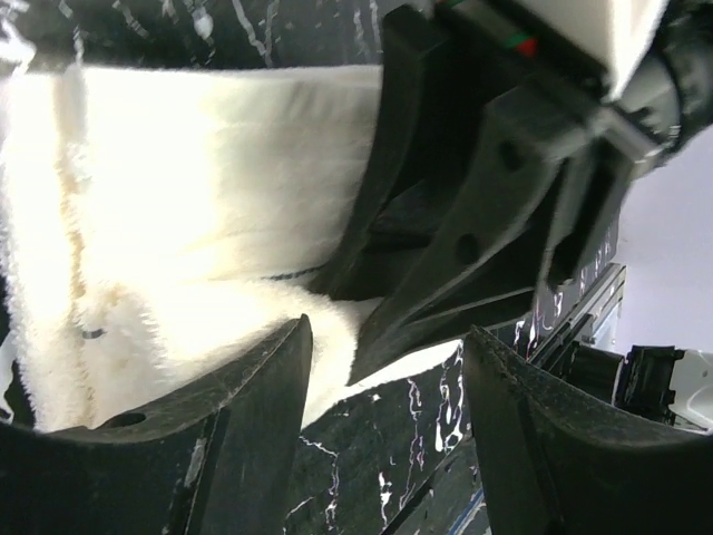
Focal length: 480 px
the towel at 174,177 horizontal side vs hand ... Left
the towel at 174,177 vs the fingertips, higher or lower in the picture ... Higher
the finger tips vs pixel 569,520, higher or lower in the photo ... Higher
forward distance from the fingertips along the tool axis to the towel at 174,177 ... 3.0 centimetres
